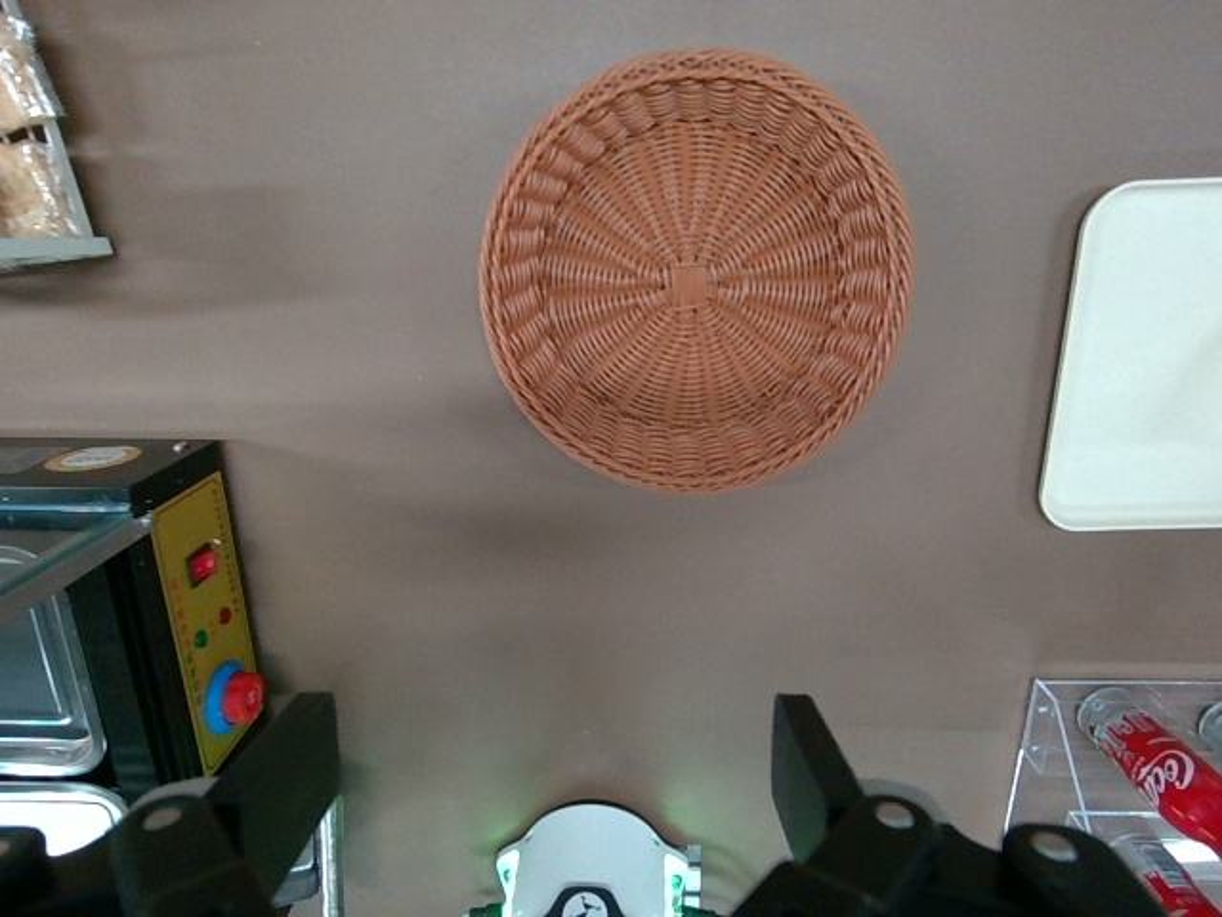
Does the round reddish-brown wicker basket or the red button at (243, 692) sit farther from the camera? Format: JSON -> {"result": "red button"}
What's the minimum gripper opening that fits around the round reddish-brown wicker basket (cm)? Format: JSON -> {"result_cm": 28.8}
